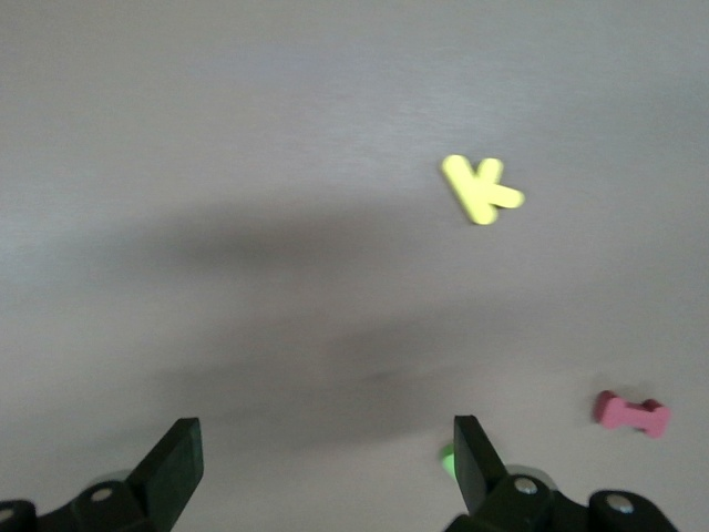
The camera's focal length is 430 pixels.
Operator: Give the 3D distance separating point [68, 73] and point [639, 161]. (in cm) Answer in a sentence.
Robot: The vector from point [68, 73] to point [639, 161] has a length of 25.0 centimetres.
Operator: Need to know if point [88, 84] is further from the camera than point [667, 491]. (Y/N)
Robot: N.
Operator: Please report the distance between the lens and point [68, 73]. (in cm) Answer in a sentence.
Robot: Seen from the camera, point [68, 73] lies at a depth of 17.7 centimetres.
Operator: What's the depth of the red letter seen at [632, 413] in this frame? (in cm) Answer in a sentence.
Robot: The z-distance from the camera to the red letter seen at [632, 413] is 20.7 centimetres.
Operator: Say the depth of point [362, 61]. (in cm) Tell me briefly.
Robot: Point [362, 61] lies at roughly 17.9 centimetres from the camera.
Operator: How far does point [92, 375] lie from the point of view of this shot? (in cm) Tell me briefly.
Robot: The camera depth at point [92, 375] is 20.1 centimetres.
